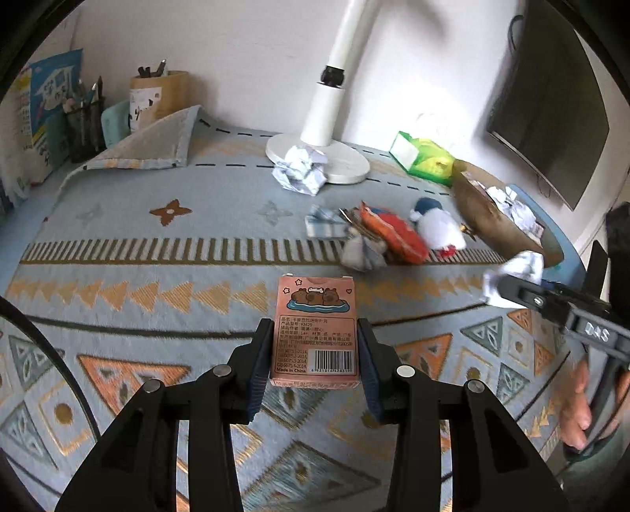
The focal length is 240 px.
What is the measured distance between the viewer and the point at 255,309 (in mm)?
153

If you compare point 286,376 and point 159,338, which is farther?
point 159,338

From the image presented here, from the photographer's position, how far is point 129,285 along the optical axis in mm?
136

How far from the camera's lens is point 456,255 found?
0.26 meters

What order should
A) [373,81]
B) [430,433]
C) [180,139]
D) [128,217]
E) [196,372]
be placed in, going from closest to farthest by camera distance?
[430,433], [196,372], [128,217], [180,139], [373,81]

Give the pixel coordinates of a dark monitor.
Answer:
[551, 110]

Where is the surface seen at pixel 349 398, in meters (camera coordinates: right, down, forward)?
(0.022, 0.080, 0.126)

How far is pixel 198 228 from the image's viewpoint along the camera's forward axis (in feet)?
0.62

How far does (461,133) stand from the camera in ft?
1.41

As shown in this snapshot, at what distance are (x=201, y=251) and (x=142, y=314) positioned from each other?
0.07 metres

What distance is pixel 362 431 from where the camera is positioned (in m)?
0.11

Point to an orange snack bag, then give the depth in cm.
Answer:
(397, 236), 20.8 cm

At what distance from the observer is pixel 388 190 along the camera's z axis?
12.86 inches

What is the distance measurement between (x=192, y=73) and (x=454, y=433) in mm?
480

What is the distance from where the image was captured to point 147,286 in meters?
0.14

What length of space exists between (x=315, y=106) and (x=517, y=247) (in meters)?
0.34

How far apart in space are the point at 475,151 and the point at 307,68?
46.3 centimetres

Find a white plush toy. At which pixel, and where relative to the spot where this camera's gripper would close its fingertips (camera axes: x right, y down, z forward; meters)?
(437, 228), offset (0.134, -0.071, 0.102)

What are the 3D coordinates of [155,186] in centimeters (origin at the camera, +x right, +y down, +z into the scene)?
(-17.2, -8.3, 21.7)

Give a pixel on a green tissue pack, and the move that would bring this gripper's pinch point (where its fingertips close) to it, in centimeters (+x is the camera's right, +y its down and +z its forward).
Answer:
(425, 158), offset (20.4, -22.3, 24.4)

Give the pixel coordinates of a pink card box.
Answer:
(315, 326)

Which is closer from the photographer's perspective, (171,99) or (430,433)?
(430,433)
